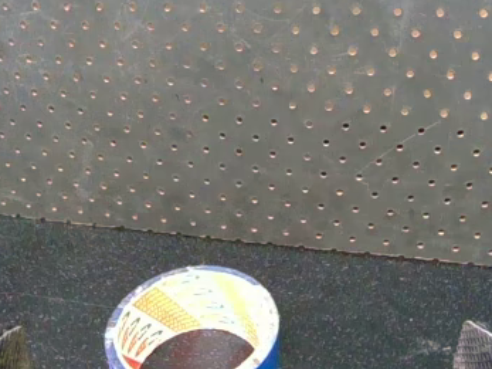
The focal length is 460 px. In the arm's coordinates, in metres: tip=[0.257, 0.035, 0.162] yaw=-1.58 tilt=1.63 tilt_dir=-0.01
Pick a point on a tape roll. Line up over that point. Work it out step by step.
Tape roll: at (193, 327)
Going straight down, the gripper lands: below the image
Gap right in the image ≈ -0.045 m
Gap up in the image ≈ 0.136 m
Image right, in the arm's axes = (cos(yaw), sin(yaw)) = (cos(-1.58), sin(-1.58)) = (-0.009, -1.000)
Image up, in the arm's axes = (-sin(yaw), cos(yaw)) = (1.000, -0.009)
Move = gap right × image right + gap up × image up = -0.045 × (-0.009, -1.000) + 0.136 × (1.000, -0.009) = (0.136, 0.044) m
Goal = tip + move = (0.257, 0.035) + (0.136, 0.044) = (0.393, 0.079) m
Distance to move = √(0.136² + 0.044²) = 0.143 m
Lined up to begin with (within 0.02 m)? 0.143 ≥ 0.02, so no
